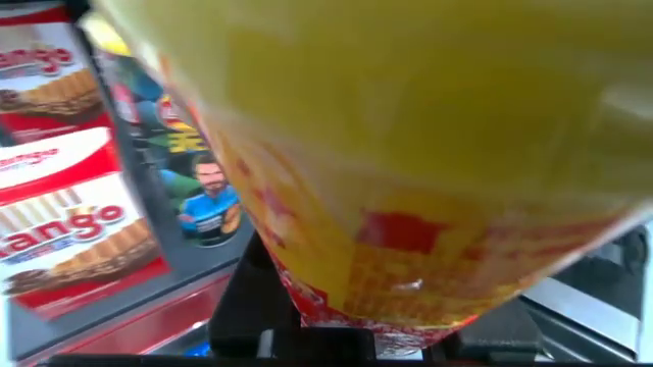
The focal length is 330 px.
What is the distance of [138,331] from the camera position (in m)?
0.280

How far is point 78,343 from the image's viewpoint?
10.13 inches

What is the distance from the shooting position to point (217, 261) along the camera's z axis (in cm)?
31.4

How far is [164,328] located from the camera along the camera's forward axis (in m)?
0.289

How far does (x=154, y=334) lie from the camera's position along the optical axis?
0.285m

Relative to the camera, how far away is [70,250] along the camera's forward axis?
0.235 metres

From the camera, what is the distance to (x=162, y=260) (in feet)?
0.939

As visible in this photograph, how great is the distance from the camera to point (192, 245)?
302 mm

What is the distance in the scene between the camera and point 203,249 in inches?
12.18
